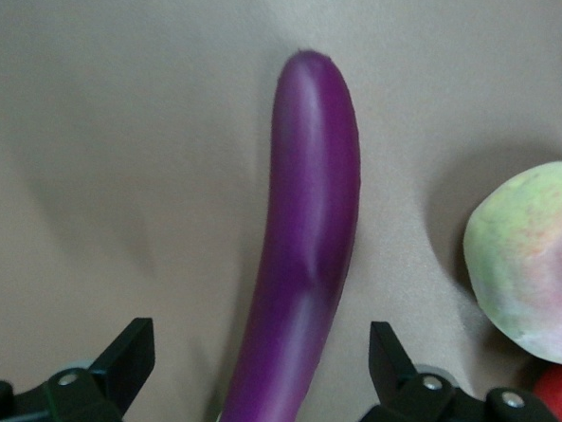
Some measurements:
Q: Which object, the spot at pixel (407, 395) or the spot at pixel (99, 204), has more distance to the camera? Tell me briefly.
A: The spot at pixel (99, 204) is further.
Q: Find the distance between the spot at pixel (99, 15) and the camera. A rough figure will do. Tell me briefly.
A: I'd estimate 7 inches.
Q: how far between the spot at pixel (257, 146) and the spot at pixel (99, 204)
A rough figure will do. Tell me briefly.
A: Straight line: 3 inches.
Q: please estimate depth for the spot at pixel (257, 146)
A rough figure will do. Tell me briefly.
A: The spot at pixel (257, 146) sits about 7 inches away.
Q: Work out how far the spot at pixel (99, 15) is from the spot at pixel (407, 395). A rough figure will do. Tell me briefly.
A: About 8 inches.
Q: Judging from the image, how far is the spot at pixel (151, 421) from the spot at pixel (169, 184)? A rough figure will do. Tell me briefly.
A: Estimated: 5 inches.
